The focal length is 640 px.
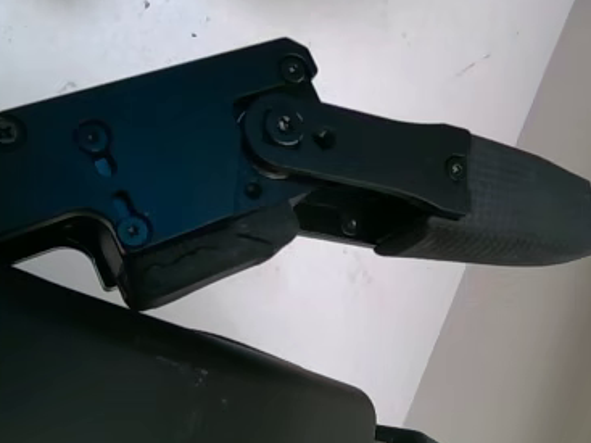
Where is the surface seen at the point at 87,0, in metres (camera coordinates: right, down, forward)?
(-0.078, -0.083, 0.243)

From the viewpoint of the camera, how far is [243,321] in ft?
1.249

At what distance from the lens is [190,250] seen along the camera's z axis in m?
0.084

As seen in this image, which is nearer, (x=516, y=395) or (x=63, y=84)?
(x=63, y=84)

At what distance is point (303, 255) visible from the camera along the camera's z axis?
429 millimetres

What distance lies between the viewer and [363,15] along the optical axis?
17.01 inches

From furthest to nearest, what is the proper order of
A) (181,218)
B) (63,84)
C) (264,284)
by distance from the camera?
(264,284)
(63,84)
(181,218)

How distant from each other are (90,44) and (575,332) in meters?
0.803

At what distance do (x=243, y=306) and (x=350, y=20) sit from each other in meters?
0.199

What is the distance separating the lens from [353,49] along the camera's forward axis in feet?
1.408

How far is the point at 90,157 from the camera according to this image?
0.078 meters

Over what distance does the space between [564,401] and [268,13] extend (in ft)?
2.330

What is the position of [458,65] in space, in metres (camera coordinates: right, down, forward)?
(0.155, -0.148, 0.597)

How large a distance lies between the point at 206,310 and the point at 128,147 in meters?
0.276

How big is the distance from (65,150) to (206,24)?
0.790ft

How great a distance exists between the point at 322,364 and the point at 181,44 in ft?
0.903

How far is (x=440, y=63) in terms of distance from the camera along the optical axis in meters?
0.567

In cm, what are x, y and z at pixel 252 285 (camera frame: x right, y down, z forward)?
(-2.6, 3.9, 38.3)

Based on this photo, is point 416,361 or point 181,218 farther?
point 416,361

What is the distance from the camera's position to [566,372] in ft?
2.770

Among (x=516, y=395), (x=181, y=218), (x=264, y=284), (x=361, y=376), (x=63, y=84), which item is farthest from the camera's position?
(x=516, y=395)

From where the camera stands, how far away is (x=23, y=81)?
8.97 inches

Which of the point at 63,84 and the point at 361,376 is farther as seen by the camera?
the point at 361,376
